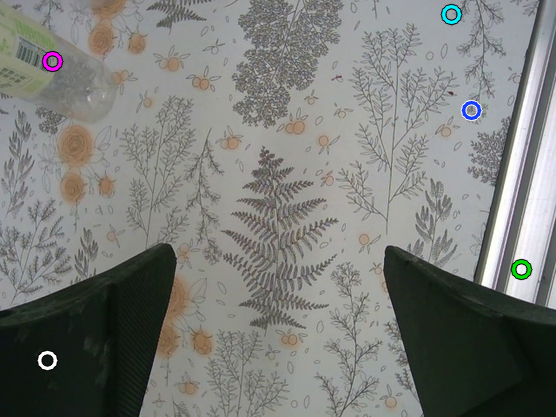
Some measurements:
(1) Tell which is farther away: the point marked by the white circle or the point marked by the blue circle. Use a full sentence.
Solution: Between the point marked by the white circle and the point marked by the blue circle, the one lying at greater depth is the point marked by the blue circle.
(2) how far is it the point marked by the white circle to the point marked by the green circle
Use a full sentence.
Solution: The distance from the point marked by the white circle to the point marked by the green circle is 0.305 m.
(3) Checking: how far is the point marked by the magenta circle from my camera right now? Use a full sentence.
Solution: From the lens, the point marked by the magenta circle is about 0.251 m away.
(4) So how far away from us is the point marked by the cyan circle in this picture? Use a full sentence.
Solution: In this image, the depth of the point marked by the cyan circle is roughly 0.267 m.
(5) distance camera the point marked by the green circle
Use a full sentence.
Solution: Measured from the camera, the point marked by the green circle is 0.260 m away.
